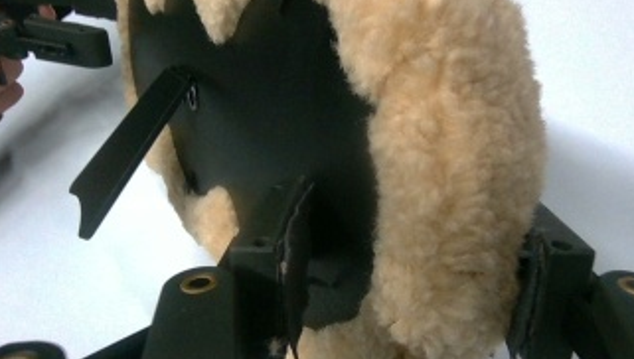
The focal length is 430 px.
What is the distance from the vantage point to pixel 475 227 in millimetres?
72

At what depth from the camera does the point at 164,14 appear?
0.18m

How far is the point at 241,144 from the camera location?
15.1 centimetres

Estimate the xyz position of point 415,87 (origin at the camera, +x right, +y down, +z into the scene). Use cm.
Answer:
(1.7, -1.5, 7.1)

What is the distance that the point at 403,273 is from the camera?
3.12 inches

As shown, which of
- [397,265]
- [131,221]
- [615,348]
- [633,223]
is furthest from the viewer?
[131,221]

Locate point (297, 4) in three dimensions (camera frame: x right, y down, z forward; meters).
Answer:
(-0.004, -0.036, 0.090)

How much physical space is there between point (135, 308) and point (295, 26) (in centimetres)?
19.5

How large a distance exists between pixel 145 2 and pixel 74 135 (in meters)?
0.20

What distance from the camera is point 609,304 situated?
6.2 centimetres

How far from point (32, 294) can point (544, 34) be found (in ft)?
1.08

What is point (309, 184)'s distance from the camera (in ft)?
0.33

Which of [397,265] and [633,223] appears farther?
[633,223]

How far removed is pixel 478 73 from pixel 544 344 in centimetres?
5.0

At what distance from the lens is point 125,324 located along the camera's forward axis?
0.23 metres

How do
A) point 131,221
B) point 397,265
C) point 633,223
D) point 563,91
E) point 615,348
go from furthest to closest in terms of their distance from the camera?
point 131,221
point 563,91
point 633,223
point 397,265
point 615,348

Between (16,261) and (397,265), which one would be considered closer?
(397,265)

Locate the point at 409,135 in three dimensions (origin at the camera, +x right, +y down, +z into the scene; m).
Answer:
(0.016, -0.008, 0.073)

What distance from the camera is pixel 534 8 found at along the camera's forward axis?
23.5cm

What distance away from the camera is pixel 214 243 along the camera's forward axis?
0.19 m

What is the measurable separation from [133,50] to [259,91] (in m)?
0.12

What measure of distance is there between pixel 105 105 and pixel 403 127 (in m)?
0.33
